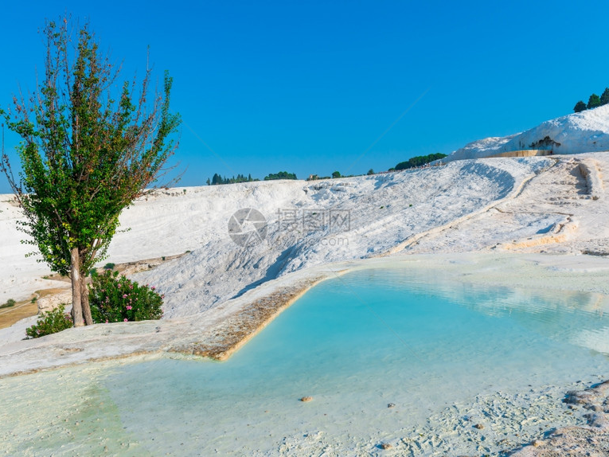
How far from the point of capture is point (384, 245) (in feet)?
52.1

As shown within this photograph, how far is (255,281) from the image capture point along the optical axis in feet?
57.8

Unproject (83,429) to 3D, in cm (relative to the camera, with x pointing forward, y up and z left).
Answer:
(386, -182, 200)

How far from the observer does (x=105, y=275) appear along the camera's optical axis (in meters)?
10.9

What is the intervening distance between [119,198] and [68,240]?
4.01ft

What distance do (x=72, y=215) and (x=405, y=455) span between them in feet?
24.4

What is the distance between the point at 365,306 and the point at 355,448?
4473 mm

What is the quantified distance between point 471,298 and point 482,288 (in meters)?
0.85

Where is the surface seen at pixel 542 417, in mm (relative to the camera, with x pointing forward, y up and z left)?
(3687, -1575, -1979)

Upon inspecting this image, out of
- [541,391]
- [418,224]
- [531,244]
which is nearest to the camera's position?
[541,391]

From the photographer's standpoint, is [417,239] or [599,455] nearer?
[599,455]

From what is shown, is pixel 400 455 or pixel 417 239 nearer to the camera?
pixel 400 455

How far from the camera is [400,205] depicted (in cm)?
2280

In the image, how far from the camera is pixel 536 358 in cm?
508

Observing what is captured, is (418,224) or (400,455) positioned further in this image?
(418,224)

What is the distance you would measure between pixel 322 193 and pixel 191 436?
31.5 meters

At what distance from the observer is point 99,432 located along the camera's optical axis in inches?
149

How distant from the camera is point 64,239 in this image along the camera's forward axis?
822 centimetres

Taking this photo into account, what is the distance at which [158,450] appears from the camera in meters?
3.48

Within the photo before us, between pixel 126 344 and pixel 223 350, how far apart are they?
1539mm

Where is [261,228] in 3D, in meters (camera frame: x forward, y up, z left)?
(23.82, 0.02, 2.38)

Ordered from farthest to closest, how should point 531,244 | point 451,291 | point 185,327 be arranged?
point 531,244 > point 451,291 > point 185,327

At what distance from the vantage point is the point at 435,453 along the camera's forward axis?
3.26 meters
